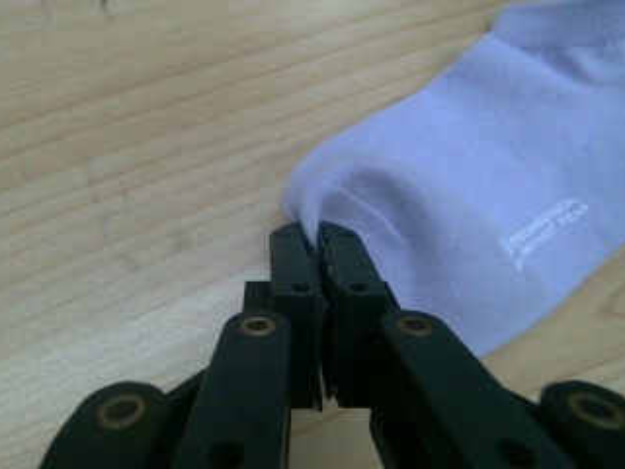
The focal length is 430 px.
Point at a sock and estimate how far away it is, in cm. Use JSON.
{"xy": [499, 180], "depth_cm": 13.2}
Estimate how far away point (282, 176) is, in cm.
13.9
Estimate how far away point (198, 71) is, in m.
0.151
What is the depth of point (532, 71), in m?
0.149
